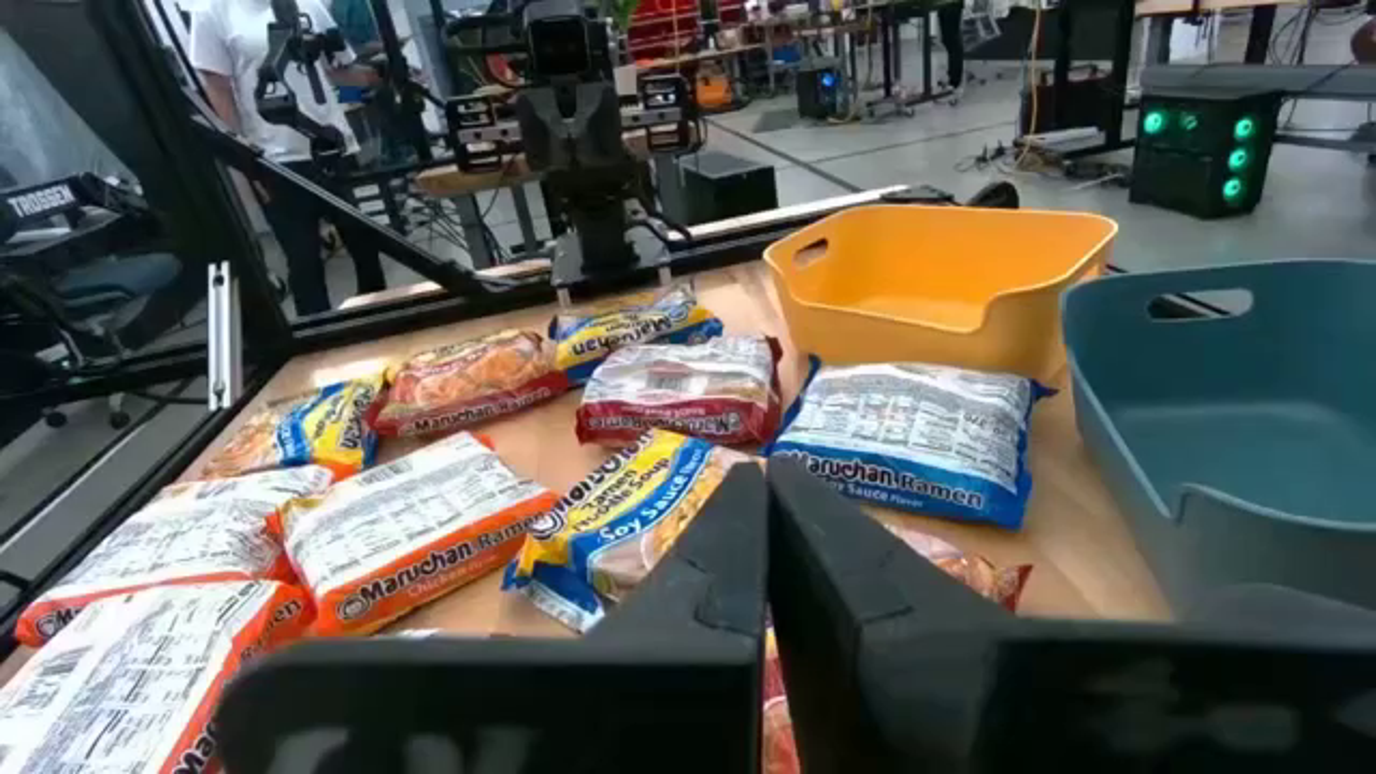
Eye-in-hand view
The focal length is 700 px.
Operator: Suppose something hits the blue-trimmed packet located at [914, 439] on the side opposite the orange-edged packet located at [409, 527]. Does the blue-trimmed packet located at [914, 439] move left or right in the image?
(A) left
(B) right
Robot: A
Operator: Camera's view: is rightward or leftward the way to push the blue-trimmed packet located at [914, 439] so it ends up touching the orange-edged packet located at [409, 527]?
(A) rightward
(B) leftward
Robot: B
